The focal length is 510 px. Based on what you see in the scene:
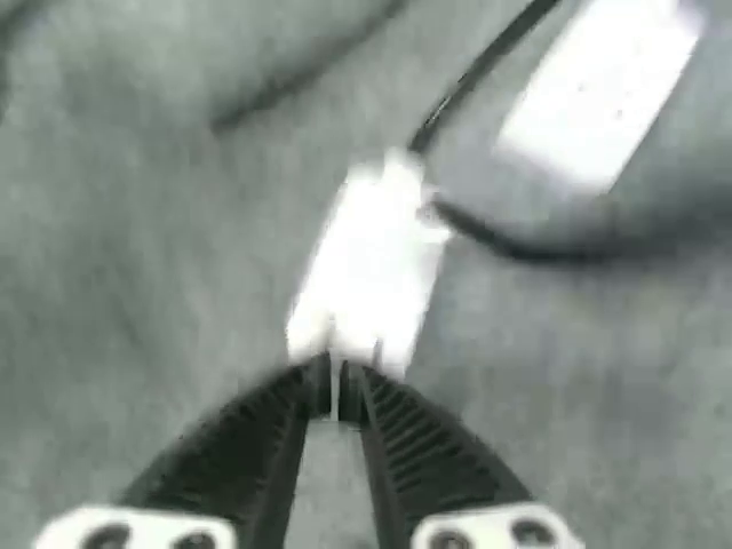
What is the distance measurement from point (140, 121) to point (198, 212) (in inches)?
1.14

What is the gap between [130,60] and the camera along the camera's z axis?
14.1cm

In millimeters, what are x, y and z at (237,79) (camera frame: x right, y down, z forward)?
(-39, -54, 143)

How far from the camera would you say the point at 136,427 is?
0.141 m

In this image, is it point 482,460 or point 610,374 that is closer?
point 482,460

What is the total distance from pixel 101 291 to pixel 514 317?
0.375 feet

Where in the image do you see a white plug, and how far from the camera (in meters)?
(368, 269), 0.128 meters

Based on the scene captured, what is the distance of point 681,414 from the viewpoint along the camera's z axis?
151 mm

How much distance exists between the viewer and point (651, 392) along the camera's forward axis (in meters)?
0.151

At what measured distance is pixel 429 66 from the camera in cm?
14.6

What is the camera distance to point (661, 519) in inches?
5.97

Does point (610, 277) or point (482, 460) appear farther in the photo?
point (610, 277)

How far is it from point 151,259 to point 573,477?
134 mm

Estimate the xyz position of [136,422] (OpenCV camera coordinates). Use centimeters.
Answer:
(-6.6, 4.0, 14.1)

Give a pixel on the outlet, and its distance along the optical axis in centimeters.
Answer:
(601,86), 12.9 centimeters

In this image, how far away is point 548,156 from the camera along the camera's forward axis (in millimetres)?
130

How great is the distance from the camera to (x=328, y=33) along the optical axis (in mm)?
145

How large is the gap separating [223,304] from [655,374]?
125 millimetres

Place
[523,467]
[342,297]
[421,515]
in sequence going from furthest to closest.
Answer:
[523,467]
[342,297]
[421,515]
